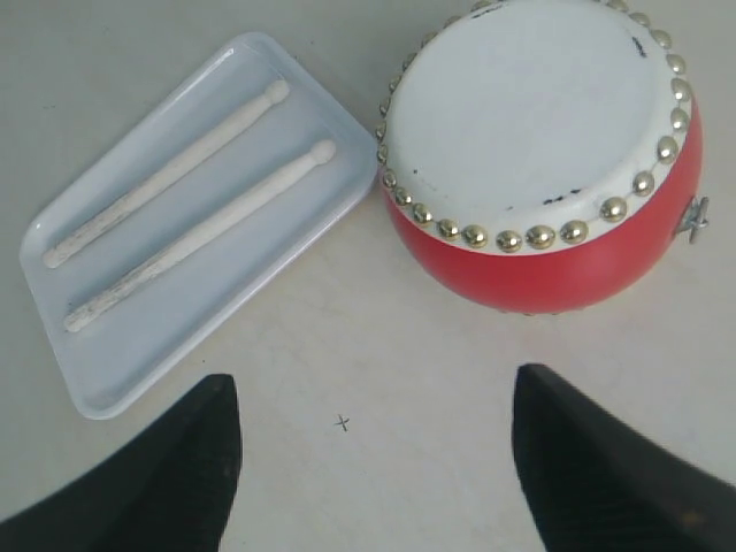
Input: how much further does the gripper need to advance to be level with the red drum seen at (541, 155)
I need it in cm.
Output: 10.6 centimeters
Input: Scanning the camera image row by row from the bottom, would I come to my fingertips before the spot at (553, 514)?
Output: no
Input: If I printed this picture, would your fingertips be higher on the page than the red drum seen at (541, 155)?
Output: no
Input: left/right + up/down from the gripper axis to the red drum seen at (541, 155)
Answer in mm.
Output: 64 millimeters to the right, then 34 millimeters up
